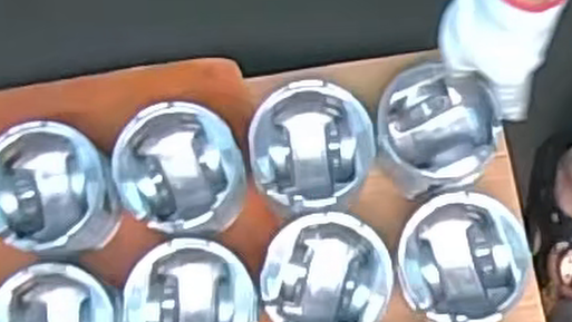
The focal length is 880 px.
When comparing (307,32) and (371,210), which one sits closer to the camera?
(371,210)

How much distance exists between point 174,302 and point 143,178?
11.3 cm

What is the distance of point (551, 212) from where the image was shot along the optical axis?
1071mm

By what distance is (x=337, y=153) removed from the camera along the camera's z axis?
0.810 meters

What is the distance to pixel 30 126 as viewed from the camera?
0.775 m

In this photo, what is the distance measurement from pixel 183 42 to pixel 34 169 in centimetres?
134.9

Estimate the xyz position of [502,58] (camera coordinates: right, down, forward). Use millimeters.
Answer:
(147, -70, 593)

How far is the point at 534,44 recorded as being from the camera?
0.580 m

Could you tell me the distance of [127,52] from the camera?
210.4cm

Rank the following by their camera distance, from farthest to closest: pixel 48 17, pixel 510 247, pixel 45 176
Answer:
pixel 48 17, pixel 45 176, pixel 510 247

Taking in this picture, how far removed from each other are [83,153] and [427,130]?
316mm

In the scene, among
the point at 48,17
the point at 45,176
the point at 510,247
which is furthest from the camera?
the point at 48,17

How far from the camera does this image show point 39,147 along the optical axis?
31.70 inches

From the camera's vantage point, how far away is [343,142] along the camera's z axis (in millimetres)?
793

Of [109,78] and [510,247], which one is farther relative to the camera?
[109,78]

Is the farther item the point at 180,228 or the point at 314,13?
the point at 314,13

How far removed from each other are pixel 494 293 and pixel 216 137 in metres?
0.283

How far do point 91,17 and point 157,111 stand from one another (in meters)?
1.344

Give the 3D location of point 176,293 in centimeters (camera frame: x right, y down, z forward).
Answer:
(-9.7, 11.8, 79.0)

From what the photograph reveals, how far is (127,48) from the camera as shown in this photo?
2.105 meters

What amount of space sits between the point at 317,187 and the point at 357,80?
0.406 ft

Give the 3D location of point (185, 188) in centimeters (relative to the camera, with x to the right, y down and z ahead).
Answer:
(-9.3, 2.6, 82.6)

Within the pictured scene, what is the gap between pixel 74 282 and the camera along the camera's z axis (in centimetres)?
78.9
